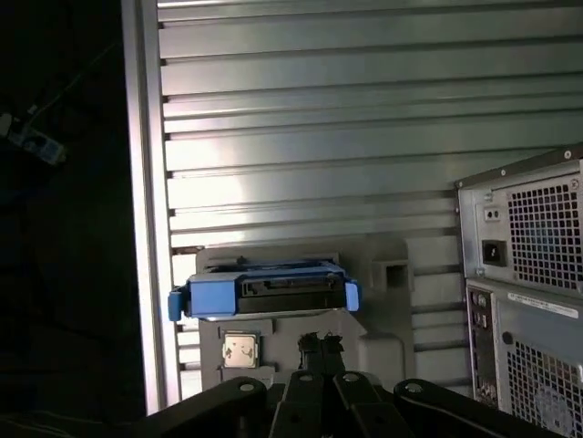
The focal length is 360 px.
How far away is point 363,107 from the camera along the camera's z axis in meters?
0.380

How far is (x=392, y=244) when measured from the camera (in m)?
0.373

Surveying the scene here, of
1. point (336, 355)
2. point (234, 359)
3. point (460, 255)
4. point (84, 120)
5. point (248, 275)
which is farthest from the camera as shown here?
point (84, 120)

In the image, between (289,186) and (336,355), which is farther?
(289,186)

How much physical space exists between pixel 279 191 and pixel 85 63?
117.0 cm

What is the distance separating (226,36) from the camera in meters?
0.379

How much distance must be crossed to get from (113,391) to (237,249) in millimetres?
1089

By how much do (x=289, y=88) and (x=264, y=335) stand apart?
0.255m

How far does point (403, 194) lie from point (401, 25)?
18.3 cm

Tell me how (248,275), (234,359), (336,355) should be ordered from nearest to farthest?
(336,355)
(248,275)
(234,359)

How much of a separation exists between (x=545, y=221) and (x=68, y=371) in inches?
53.80

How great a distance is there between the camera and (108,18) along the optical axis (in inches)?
47.34

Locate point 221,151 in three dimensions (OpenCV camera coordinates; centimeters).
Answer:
(-7.2, -7.4, 37.5)

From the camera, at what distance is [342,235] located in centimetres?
37.7

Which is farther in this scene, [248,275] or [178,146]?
[178,146]

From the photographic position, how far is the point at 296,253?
36.8 cm

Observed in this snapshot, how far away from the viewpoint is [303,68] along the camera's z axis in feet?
1.246

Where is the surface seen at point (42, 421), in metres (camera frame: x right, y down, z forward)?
(-0.808, 0.640, 1.157)

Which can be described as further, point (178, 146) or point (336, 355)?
point (178, 146)

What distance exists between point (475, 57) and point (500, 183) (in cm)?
16.1

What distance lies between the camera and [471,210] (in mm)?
364

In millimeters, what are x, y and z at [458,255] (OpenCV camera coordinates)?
(175, 34, 376)

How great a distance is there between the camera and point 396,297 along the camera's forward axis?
0.370 meters
